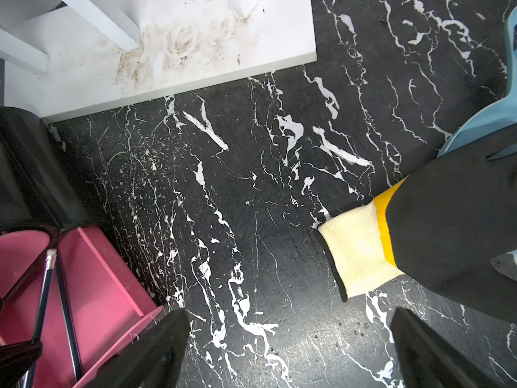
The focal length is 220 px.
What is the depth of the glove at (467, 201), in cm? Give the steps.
Real span ≈ 13.3 cm
Edges: (453, 300), (477, 140)
Apparent span = √((477 - 453)² + (300 - 140)²) = 162 px
Distance = focal length · real span / apparent span = 220 · 13.3 / 162 = 18.1 cm
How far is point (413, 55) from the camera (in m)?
0.233
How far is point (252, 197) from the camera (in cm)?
25.9
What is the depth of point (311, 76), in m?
0.254
